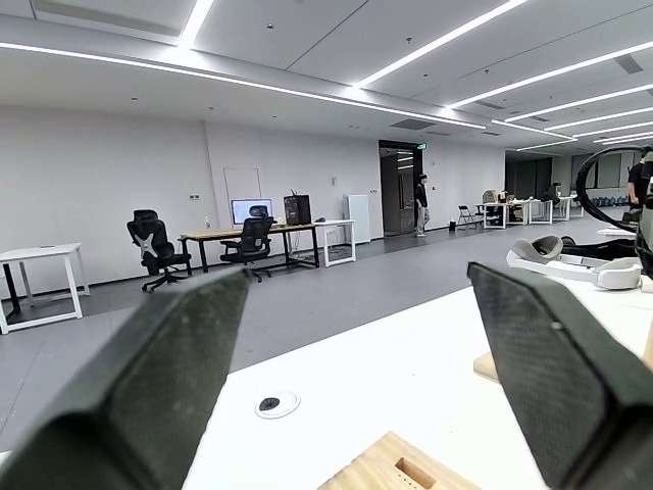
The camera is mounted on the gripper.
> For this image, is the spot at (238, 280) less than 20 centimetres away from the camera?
Yes.
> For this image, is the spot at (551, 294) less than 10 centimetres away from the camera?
Yes.
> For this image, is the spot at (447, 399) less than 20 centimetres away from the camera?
No.
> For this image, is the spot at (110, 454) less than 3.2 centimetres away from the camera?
No.
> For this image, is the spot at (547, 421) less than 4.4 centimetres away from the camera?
No.
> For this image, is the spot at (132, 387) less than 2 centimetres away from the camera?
No.
